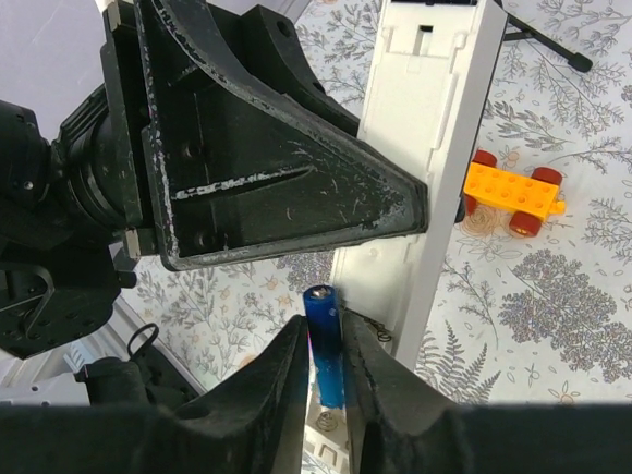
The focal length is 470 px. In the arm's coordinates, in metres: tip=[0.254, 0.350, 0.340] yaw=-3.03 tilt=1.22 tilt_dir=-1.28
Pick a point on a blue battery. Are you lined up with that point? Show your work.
Blue battery: pixel (320, 300)
Going straight down, the gripper lands at: (324, 324)
Error right in the picture ~ 0.005 m
Error up in the picture ~ 0.006 m
Picture right, in the arm's axes = (cos(yaw), sin(yaw)) = (cos(-3.03), sin(-3.03)) = (-0.994, -0.111)
Picture up, in the arm's axes = (-sin(yaw), cos(yaw)) = (0.111, -0.994)
Move = error right * picture right + error up * picture up = 0.005 * (-0.994, -0.111) + 0.006 * (0.111, -0.994) = (-0.004, -0.007) m
New position = tip + move = (0.254, 0.350) + (-0.004, -0.007) = (0.250, 0.343) m
Length of the move = sqrt((-0.004)**2 + (-0.007)**2) = 0.008 m
Lined up (within 0.02 m)? 0.008 < 0.02, so yes
